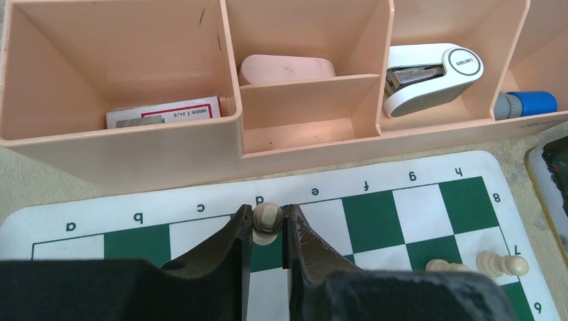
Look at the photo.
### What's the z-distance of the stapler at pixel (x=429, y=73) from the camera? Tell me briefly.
The camera is 17.5 cm from the stapler at pixel (x=429, y=73).

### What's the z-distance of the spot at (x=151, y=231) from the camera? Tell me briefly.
The camera is 17.2 cm from the spot at (x=151, y=231).

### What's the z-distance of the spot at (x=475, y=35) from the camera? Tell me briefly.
The camera is 17.9 cm from the spot at (x=475, y=35).

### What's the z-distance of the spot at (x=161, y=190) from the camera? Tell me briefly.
The camera is 18.1 cm from the spot at (x=161, y=190).

